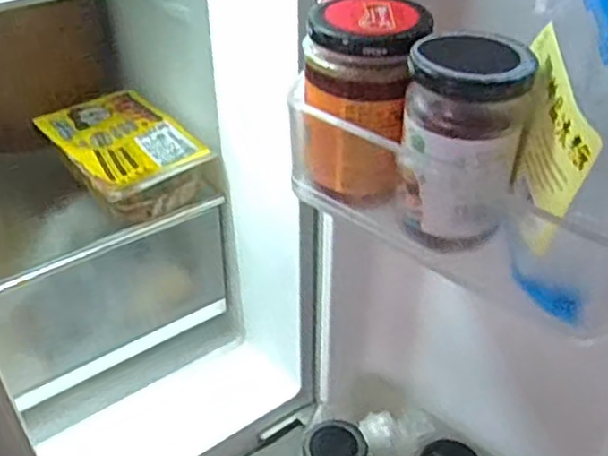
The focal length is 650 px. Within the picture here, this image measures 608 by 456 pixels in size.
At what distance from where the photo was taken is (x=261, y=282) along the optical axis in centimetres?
76.1

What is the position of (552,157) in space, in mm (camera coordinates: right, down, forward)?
(111, -32, 285)

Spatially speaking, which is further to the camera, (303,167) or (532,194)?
(303,167)

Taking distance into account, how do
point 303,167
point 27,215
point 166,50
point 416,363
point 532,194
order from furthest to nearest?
point 27,215
point 166,50
point 416,363
point 303,167
point 532,194

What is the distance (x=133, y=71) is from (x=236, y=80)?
228 millimetres

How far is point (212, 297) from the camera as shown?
83.4 cm

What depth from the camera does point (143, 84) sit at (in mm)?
778

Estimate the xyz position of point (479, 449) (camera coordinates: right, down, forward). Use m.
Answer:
(0.166, 0.209, 0.607)

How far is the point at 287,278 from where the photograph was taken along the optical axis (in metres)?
0.718

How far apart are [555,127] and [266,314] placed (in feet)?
1.812

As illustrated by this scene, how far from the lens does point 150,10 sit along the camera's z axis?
0.678 m

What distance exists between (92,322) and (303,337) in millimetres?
241

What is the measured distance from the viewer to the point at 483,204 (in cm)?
31.5

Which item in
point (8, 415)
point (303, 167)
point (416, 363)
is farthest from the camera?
point (416, 363)

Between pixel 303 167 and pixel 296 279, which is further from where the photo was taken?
pixel 296 279

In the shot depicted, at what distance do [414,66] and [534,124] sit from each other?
0.212 ft

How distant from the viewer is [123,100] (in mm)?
773

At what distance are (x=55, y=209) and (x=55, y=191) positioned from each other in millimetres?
34

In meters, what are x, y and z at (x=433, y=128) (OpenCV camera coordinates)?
(0.061, -0.047, 0.303)

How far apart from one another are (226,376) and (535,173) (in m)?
0.642

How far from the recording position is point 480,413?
586 mm

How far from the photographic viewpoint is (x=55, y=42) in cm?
73.1

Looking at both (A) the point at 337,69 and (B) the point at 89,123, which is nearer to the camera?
(A) the point at 337,69
